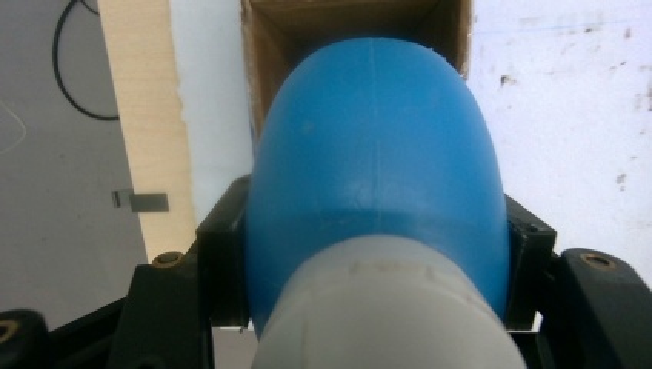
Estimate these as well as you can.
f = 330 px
Query: Is it point (79,192) or point (277,272) that's farther from the camera?
Result: Point (79,192).
Query: please estimate depth for point (488,108)
A rough figure will do.
Result: About 30 centimetres.
Query: Point (236,42): how much farther than point (425,209)? A rough figure will do.
Result: About 25 centimetres.
Query: Kindly provide the distance between point (25,148) and point (236,42). A rough figure will do.
Result: About 118 centimetres.
